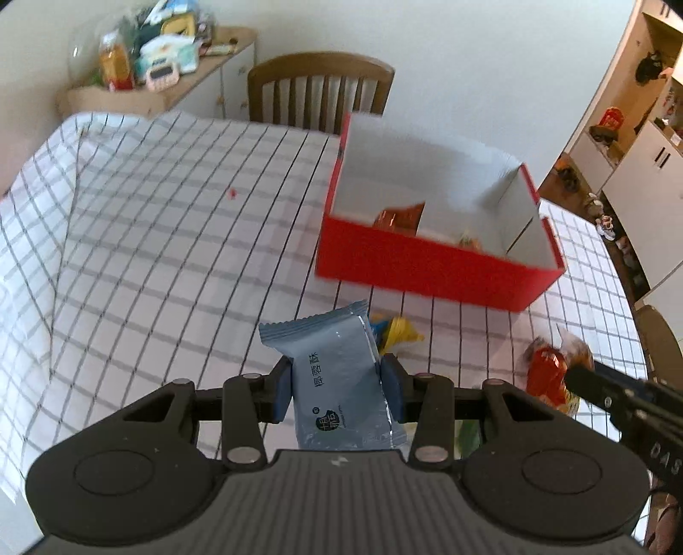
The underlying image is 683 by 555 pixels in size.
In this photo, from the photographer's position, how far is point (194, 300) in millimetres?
334

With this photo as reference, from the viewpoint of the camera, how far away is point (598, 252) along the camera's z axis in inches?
19.63

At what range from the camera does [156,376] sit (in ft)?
0.921

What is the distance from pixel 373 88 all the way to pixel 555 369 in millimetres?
947

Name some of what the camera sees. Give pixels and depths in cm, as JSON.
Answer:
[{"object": "red box", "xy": [427, 273], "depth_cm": 33.3}, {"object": "checked tablecloth", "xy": [149, 255], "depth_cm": 35.4}, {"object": "light blue packet", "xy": [337, 384], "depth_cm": 13.9}]

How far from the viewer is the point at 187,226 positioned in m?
0.387

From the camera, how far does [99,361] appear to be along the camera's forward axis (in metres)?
0.273

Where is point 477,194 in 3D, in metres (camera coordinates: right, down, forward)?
(0.228, -0.149, 0.473)

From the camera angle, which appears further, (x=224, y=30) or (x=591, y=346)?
(x=224, y=30)

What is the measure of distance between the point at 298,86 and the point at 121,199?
666 millimetres

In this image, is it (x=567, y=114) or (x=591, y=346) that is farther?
(x=567, y=114)

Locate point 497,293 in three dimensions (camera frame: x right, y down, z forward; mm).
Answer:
(189, 10, 346)

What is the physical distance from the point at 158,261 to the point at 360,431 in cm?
33.3

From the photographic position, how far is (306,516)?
43mm

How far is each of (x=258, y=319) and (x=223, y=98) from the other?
0.764 metres

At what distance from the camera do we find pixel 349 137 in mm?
422

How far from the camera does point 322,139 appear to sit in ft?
1.729

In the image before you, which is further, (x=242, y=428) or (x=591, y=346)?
(x=591, y=346)
